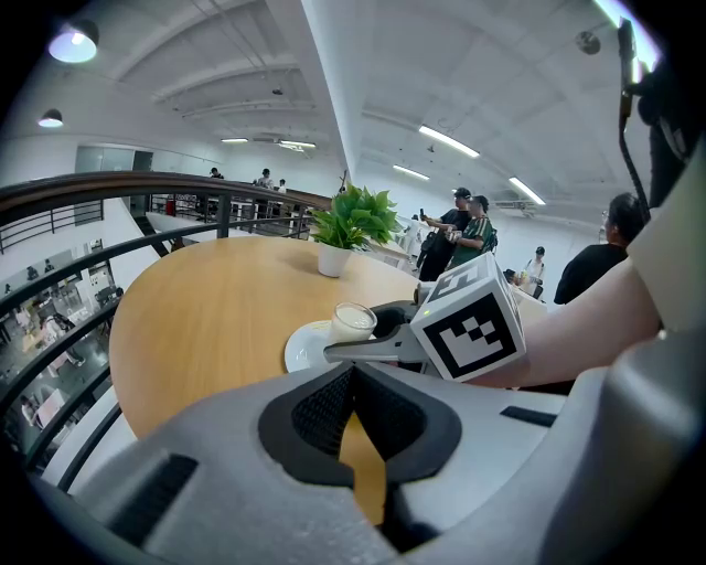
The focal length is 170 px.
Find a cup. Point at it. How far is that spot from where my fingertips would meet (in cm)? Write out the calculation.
Where the fingertips would meet: pixel (365, 357), depth ≈ 11.0 cm
Cup: pixel (354, 322), depth ≈ 19.5 cm
Forward = object depth − fingertip depth = 19.5 − 11.0 = 8.5 cm
Right of the fingertips ≈ -0.7 cm
Down from the fingertips ≈ -0.4 cm
Straight-line distance = √(forward² + right² + down²) = √(8.5² + (-0.7)² + (-0.4)²) = 8.5 cm
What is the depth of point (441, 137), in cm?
219.8
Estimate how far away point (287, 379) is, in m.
0.078
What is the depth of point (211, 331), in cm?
19.4
